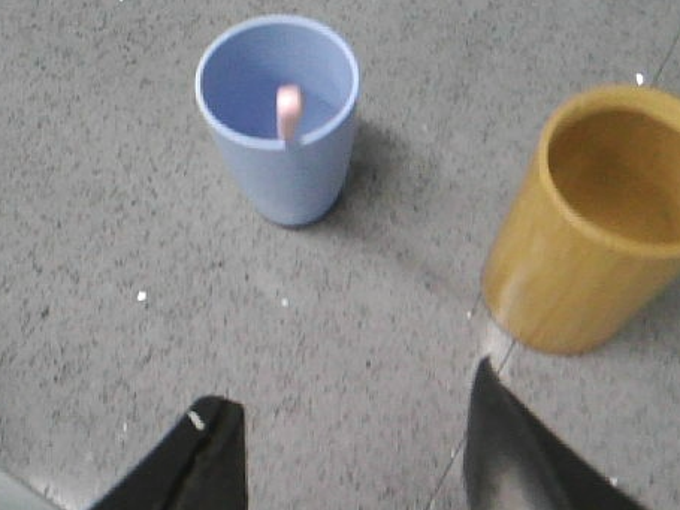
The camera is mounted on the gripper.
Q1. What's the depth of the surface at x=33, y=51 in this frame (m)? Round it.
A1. 0.50 m.

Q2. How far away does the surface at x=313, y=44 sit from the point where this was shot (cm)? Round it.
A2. 37 cm.

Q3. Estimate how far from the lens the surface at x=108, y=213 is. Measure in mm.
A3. 441 mm.

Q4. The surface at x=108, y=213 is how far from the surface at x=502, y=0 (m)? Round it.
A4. 0.30 m.

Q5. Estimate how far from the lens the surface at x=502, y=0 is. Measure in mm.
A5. 515 mm.

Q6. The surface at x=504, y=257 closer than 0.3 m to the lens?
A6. No.

